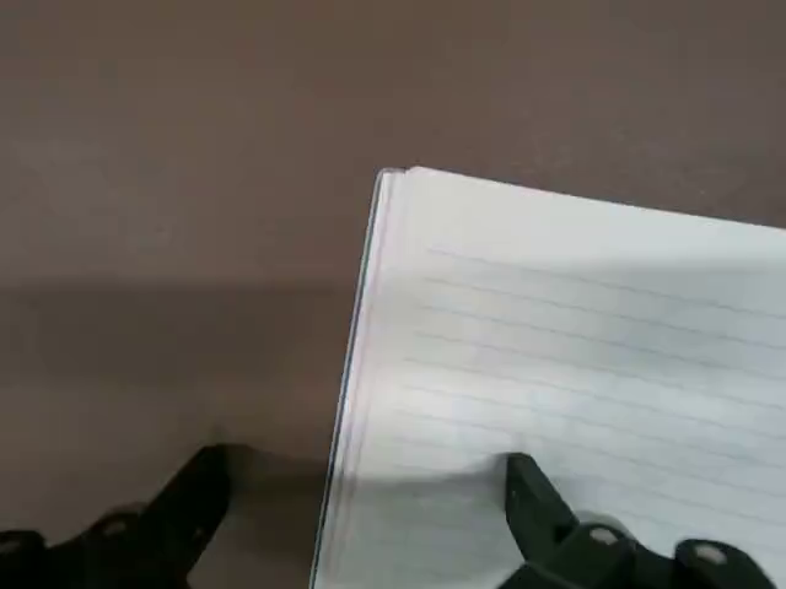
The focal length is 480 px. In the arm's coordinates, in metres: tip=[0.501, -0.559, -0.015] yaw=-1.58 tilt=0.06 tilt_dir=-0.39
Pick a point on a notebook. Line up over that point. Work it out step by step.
Notebook: at (598, 338)
Going straight down, the gripper lands at: (369, 455)
Offset right in the picture ≈ 0.066 m
Offset up in the picture ≈ 0.042 m
Picture right, in the arm's axes = (cos(yaw), sin(yaw)) = (cos(-1.58), sin(-1.58)) = (-0.009, -1.000)
Picture up, in the arm's axes = (-sin(yaw), cos(yaw)) = (1.000, -0.009)
Move = offset right × picture right + offset up × picture up = 0.066 × (-0.009, -1.000) + 0.042 × (1.000, -0.009) = (0.041, -0.066) m
New position = tip + move = (0.501, -0.559) + (0.041, -0.066) = (0.542, -0.625) m
Length of the move = √(0.041² + (-0.066)²) = 0.078 m
Lined up before the move (within 0.02 m)? 0.078 ≥ 0.02, so no
